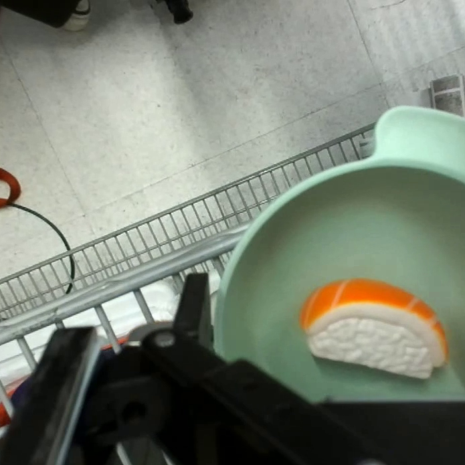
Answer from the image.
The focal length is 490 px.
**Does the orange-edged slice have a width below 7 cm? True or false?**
True

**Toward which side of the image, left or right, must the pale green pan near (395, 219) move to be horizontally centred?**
Left

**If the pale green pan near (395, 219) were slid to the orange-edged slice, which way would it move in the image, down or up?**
Down

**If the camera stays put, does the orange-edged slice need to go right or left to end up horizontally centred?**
Left

